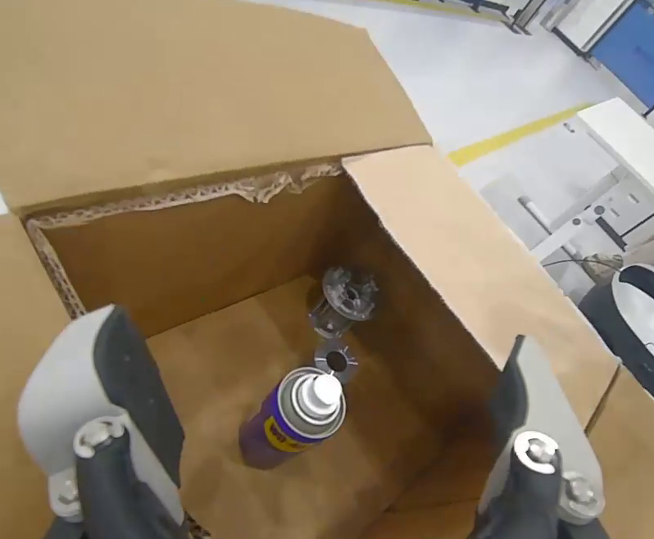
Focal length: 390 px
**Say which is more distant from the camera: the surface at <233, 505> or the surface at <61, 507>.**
The surface at <233, 505>

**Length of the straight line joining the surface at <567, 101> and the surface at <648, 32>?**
Approximately 69.6 inches

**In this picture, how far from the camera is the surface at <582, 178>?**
Approximately 127.6 inches

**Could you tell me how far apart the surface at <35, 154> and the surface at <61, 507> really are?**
Approximately 5.9 inches

